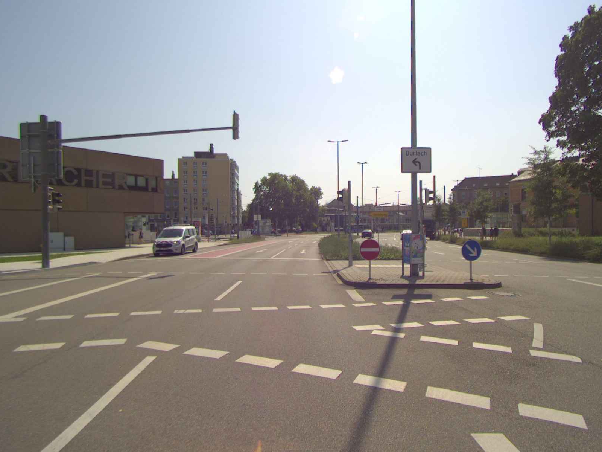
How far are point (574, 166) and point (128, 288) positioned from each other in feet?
102

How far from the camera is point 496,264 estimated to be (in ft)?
51.2

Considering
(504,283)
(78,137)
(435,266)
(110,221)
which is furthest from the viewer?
(110,221)

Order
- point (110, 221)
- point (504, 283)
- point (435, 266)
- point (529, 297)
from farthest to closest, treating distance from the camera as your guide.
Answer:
point (110, 221) → point (435, 266) → point (504, 283) → point (529, 297)

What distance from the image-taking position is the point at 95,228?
29600 millimetres

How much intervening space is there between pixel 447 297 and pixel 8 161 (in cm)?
2925

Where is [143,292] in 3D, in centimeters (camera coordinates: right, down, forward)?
(-349, 140, 827)

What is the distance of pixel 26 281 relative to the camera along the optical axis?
9.79 meters

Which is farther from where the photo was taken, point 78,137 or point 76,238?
point 76,238

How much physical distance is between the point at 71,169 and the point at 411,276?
27647 mm

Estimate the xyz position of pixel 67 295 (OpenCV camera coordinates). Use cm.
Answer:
(-482, 138, 775)

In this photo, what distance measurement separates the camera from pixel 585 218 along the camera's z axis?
4107cm

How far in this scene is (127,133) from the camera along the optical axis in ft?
51.8

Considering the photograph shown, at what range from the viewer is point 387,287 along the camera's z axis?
951 centimetres

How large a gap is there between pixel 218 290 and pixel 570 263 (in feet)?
53.2

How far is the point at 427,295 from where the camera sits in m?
8.22

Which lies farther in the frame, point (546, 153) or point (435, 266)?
point (546, 153)

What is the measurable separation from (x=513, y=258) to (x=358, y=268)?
11096 mm

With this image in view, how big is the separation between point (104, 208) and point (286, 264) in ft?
70.8

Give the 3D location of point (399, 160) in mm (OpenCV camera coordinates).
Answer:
(3049, -1939, 11348)

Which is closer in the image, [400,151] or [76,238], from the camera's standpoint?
[400,151]

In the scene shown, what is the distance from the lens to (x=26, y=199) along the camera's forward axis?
26.2 meters

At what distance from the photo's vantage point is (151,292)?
825 centimetres
